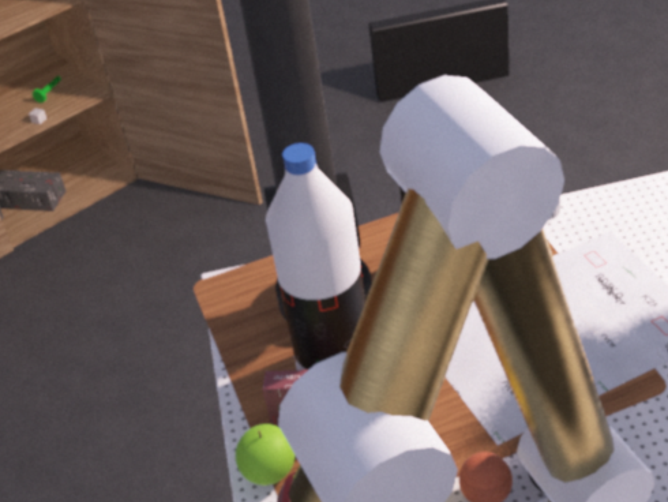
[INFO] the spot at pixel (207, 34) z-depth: 2.56 metres
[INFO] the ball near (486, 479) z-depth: 1.07 metres
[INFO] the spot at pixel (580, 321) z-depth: 1.27 metres
